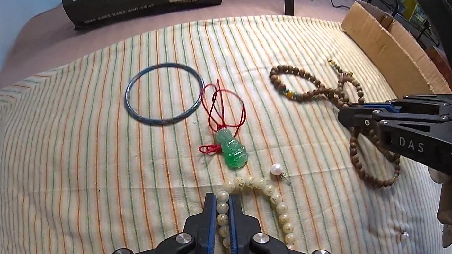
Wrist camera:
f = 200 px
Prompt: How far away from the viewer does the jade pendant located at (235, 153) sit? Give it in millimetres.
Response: Somewhere near 139 millimetres.

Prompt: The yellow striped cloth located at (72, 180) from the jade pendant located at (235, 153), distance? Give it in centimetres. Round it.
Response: About 13 centimetres.

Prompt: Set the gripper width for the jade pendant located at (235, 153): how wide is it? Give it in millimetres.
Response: 15 millimetres, roughly.

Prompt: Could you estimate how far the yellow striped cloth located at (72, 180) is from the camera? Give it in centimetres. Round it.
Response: 12 centimetres from the camera.

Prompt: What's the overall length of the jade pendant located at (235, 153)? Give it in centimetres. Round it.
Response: Somewhere around 3 centimetres.

